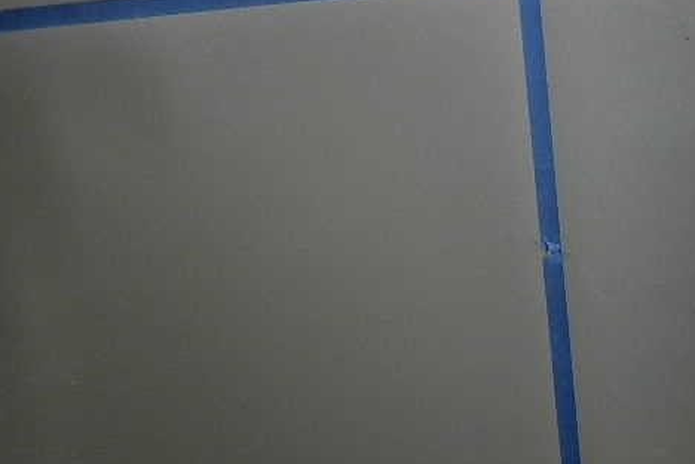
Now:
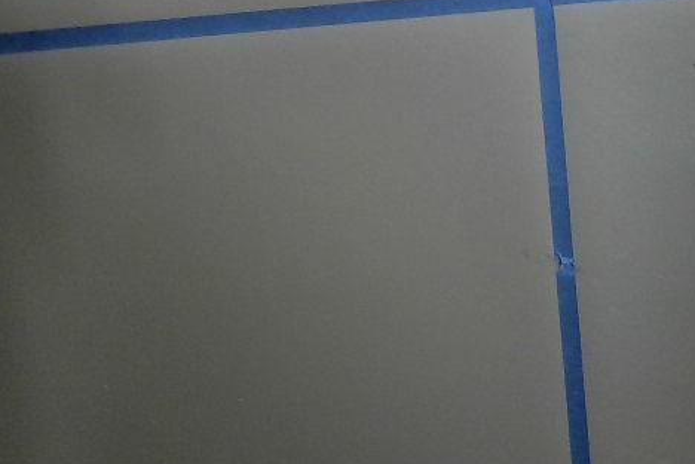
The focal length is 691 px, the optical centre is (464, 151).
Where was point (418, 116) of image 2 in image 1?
[396, 97]
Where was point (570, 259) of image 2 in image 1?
[558, 245]
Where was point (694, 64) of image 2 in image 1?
[687, 38]
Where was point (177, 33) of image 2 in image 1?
[139, 11]
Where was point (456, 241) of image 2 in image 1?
[438, 227]
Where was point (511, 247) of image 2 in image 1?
[496, 233]
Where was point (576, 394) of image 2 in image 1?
[565, 384]
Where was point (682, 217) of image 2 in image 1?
[674, 200]
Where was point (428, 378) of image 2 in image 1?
[411, 369]
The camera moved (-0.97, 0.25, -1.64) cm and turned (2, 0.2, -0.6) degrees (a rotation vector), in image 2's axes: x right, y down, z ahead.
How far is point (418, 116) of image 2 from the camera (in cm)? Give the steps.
In image 1: (396, 97)
Lens distortion: small
With the camera's turn undone = (396, 97) rotated by (-2, -0.2, 0.6) degrees = (394, 120)
Disparity in x = 394 - 418 = -24 px
Pixels from centre = 394 - 464 = -70 px
Depth = (focal length * move right - pixels from centre * move ahead) / disparity = (691 * (-0.97) - (-70) * (-1.64)) / (-24) = (-670.27 - 114.8) / (-24) = -785.07 / (-24) = 32.7 cm
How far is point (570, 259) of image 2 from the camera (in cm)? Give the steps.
In image 1: (558, 245)
Lens distortion: small
With the camera's turn undone = (558, 245) rotated by (-2, -0.2, 0.6) degrees = (555, 271)
Disparity in x = 555 - 570 = -15 px
Pixels from centre = 555 - 464 = 91 px
Depth = (focal length * move right - pixels from centre * move ahead) / disparity = (691 * (-0.97) - 91 * (-1.64)) / (-15) = (-670.27 - (-149.24)) / (-15) = -521.03 / (-15) = 34.7 cm
